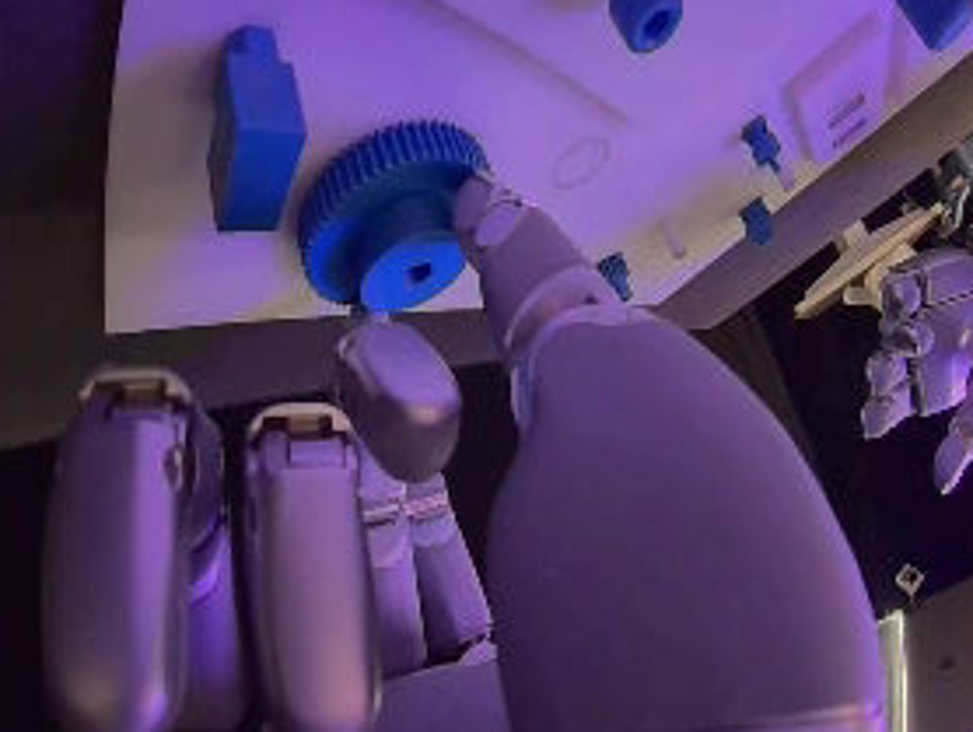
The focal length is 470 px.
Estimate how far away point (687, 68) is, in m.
0.12
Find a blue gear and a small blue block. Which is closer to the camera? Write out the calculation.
Blue gear: pixel (390, 215), depth: about 12.3 cm
Small blue block: pixel (260, 124), depth: about 6.5 cm
Comparison: 6.5 < 12.3
Answer: small blue block
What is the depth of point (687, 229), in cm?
27.0
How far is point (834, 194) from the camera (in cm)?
36.8
